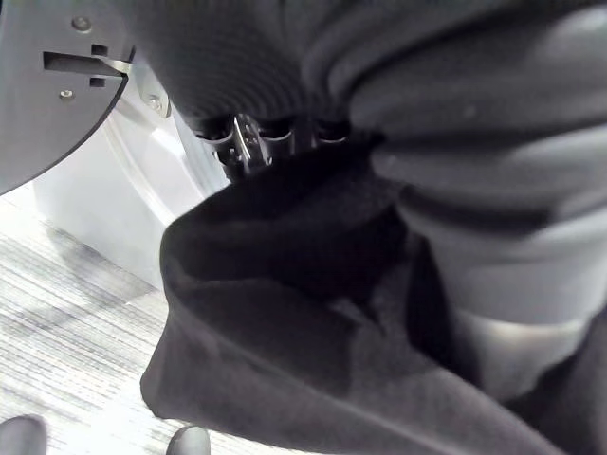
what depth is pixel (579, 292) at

6.5 centimetres.

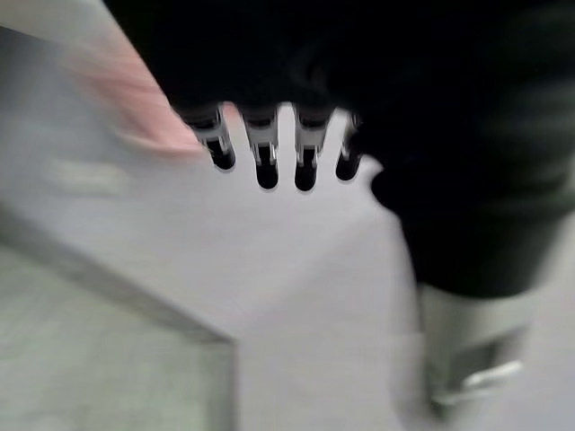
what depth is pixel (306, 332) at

94.0 centimetres.

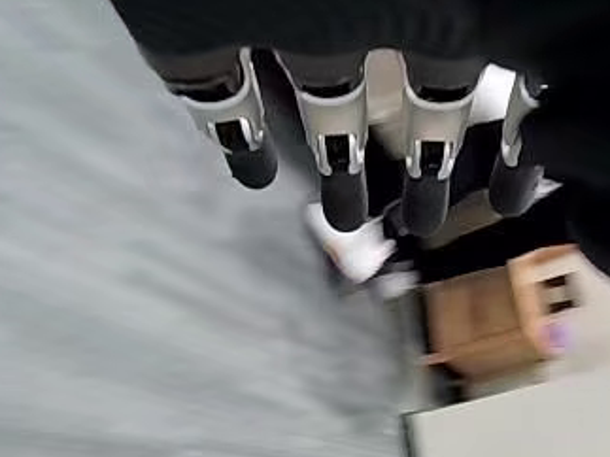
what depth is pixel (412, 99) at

15.0 centimetres.

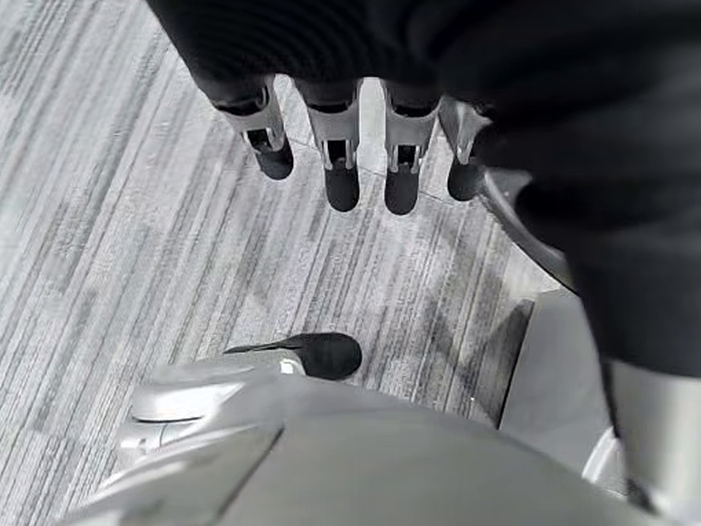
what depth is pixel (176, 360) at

54.3 centimetres.

